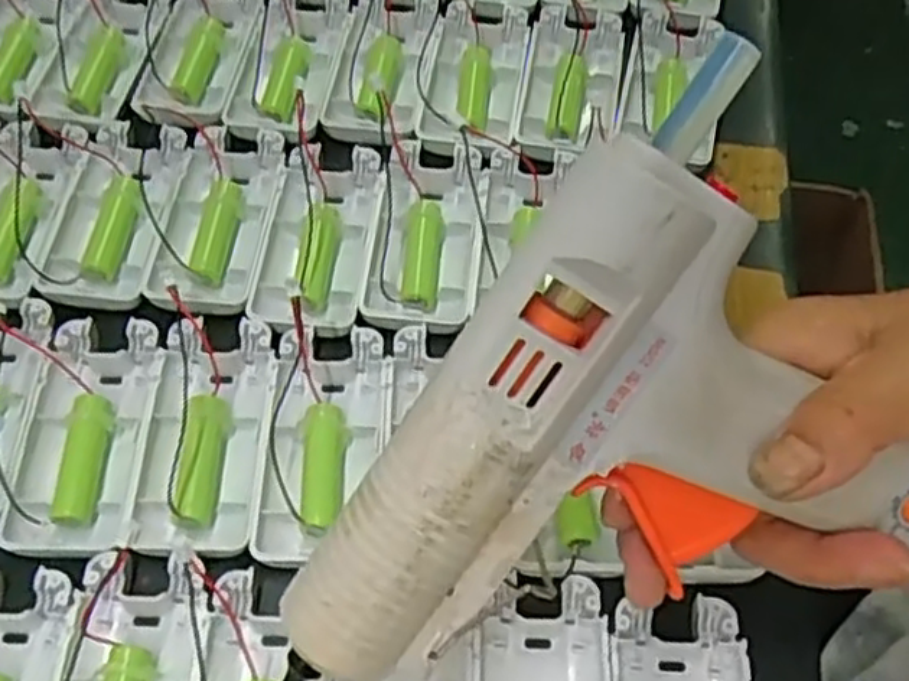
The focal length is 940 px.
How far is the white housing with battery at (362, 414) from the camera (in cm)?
35.5
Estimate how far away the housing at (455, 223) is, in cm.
40.6
